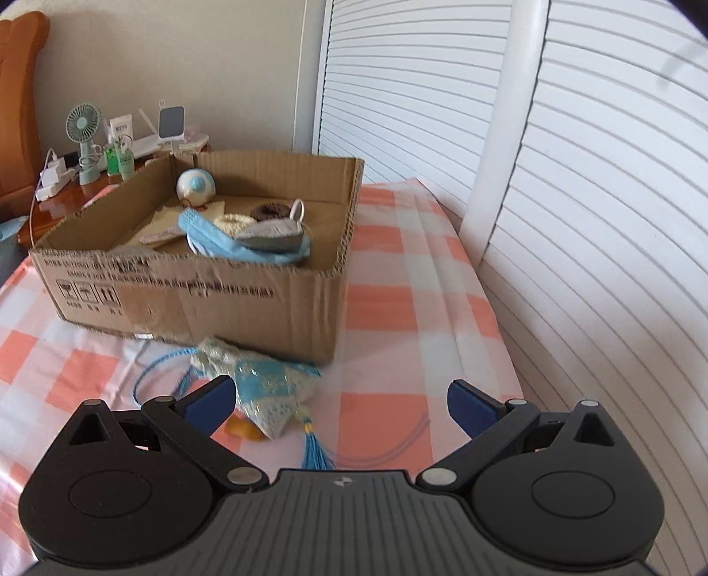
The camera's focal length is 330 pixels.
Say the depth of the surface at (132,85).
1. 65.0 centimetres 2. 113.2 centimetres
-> 1
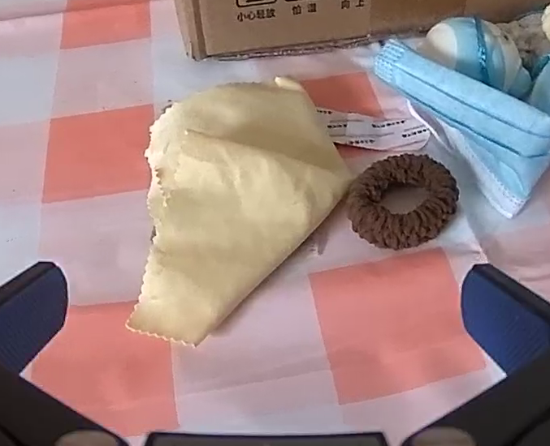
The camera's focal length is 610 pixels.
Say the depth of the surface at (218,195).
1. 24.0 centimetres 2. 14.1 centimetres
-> 1
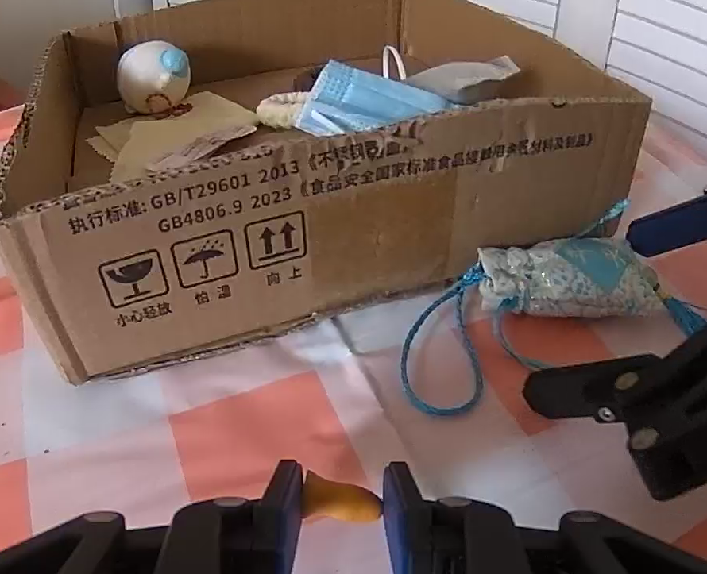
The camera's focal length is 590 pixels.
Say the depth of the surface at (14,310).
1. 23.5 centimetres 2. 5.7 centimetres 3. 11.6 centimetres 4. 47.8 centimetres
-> 1
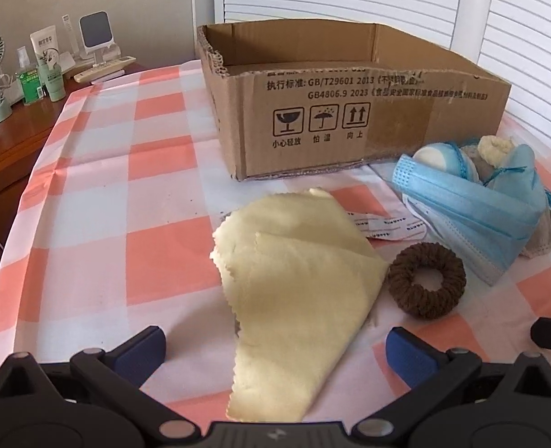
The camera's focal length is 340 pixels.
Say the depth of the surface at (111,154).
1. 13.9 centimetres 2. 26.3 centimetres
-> 2
